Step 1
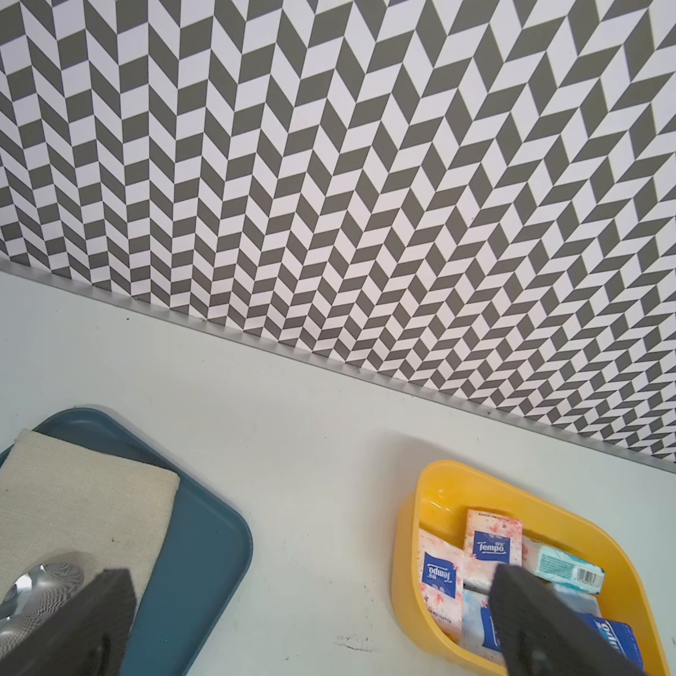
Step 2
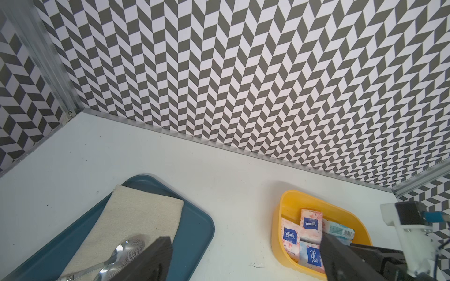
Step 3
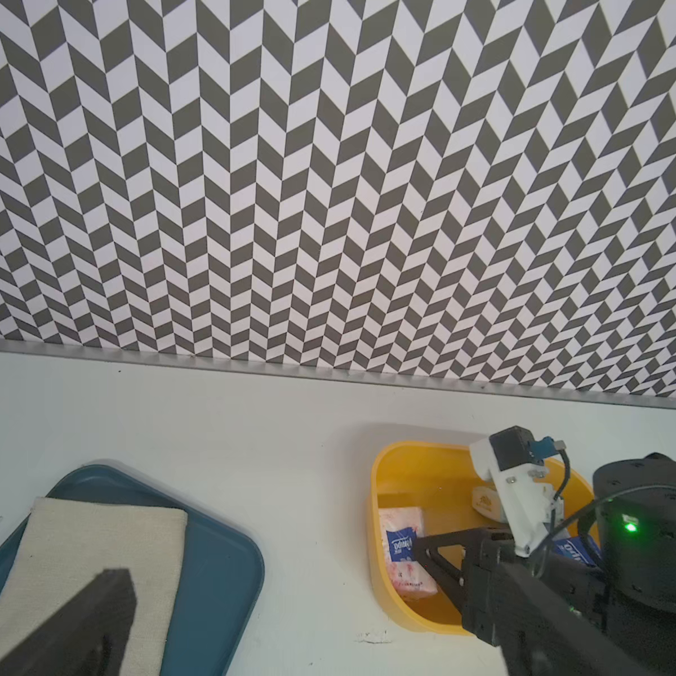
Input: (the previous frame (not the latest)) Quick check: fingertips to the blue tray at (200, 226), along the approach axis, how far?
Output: About 177 millimetres.
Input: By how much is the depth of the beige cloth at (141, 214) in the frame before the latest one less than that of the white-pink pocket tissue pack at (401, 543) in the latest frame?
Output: 51 millimetres.
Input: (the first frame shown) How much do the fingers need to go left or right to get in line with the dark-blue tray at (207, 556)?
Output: Left by 70 millimetres.
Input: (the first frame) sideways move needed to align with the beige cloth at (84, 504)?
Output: Left by 172 millimetres.
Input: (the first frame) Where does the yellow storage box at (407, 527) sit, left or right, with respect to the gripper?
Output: Right.
